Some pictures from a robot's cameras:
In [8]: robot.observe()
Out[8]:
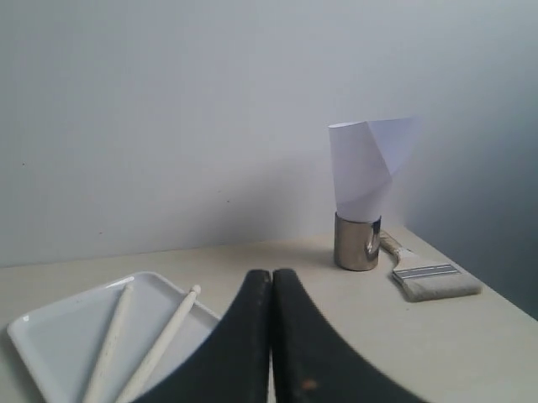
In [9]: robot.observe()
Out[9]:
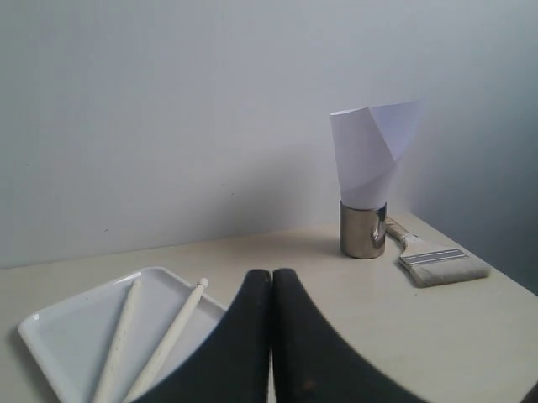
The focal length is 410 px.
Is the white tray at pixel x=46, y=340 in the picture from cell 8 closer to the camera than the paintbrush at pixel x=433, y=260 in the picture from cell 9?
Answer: yes
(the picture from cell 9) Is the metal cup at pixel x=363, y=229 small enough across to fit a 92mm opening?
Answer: yes
